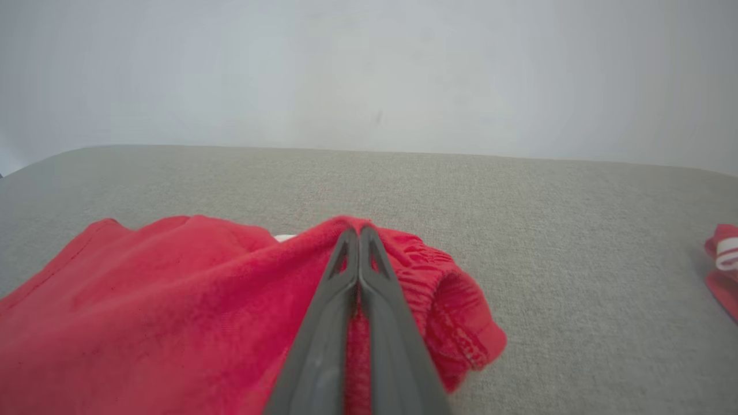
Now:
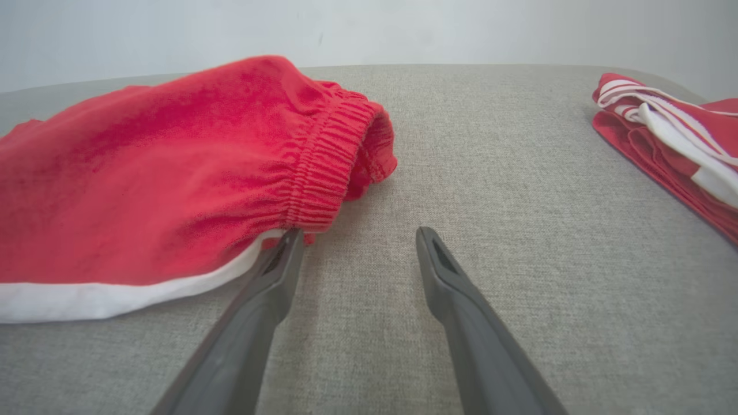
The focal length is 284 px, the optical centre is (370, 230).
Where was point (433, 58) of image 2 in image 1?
[492, 138]
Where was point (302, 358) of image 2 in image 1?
out of view
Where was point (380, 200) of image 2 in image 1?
[469, 398]
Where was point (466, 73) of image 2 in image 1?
[543, 184]
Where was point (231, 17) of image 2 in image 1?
[297, 92]
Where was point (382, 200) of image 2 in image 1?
[471, 398]
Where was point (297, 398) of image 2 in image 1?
out of view
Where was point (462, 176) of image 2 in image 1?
[565, 366]
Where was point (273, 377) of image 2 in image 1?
out of view
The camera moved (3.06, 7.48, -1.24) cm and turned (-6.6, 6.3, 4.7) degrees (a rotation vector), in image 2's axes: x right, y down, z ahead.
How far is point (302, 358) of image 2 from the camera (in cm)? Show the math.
Same point in image 1: out of view, so can't triangulate
Depth: about 10.4 cm
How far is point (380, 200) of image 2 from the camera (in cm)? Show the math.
Same point in image 1: (469, 398)
Lens distortion: small
Without the rotation = (469, 398) rotated by (6.6, -6.3, -4.7) degrees = (442, 345)
Shift in y = 345 - 200 = 145 px
Pixels from centre = 345 - 230 = 115 px
Depth = (focal length * move down - pixels from centre * move ahead) / shift = (284 * 7.48 - 115 * (-1.24)) / 145 = (2124.32 - (-142.6)) / 145 = 2266.92 / 145 = 15.6 cm
